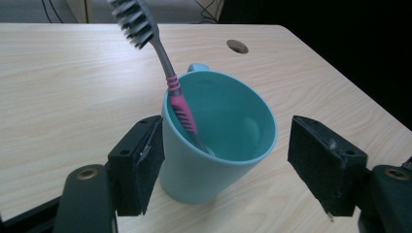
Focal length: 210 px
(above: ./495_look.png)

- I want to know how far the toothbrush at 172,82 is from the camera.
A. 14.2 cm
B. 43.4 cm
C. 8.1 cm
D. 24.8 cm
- A
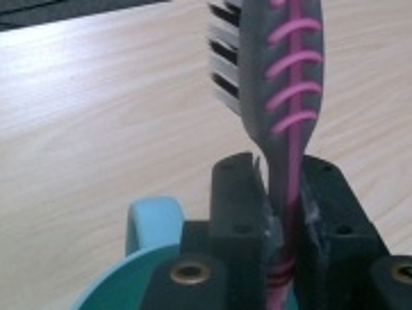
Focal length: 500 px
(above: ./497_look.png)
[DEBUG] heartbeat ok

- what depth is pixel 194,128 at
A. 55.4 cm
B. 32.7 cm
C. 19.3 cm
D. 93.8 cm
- B
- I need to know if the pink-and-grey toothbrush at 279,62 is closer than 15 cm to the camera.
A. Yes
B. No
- A
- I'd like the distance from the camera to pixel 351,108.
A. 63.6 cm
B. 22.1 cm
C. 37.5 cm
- C
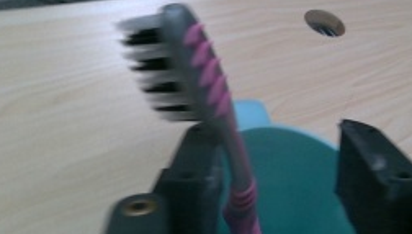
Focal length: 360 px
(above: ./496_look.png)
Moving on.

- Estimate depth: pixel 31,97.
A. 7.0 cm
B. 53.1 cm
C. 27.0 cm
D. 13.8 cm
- C
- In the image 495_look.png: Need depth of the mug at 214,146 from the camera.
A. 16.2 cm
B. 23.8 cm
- B
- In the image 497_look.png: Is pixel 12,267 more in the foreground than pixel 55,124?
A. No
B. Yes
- B
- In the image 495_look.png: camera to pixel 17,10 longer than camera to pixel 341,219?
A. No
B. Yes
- B
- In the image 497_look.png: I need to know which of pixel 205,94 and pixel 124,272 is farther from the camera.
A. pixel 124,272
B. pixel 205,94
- B
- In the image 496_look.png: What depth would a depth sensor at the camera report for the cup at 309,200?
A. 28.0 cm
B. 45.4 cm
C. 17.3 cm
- C
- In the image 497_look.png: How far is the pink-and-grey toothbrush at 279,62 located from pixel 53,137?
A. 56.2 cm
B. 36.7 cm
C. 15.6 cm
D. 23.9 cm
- D
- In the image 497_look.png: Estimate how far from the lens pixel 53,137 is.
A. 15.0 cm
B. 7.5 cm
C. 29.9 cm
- C
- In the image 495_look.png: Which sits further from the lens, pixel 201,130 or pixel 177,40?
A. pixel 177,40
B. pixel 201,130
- A
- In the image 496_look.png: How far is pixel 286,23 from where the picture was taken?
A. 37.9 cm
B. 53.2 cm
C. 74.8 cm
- A
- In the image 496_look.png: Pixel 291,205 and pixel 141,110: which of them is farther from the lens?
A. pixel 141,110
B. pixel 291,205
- A
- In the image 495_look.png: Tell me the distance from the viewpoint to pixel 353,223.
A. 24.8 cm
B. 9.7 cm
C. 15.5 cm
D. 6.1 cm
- A
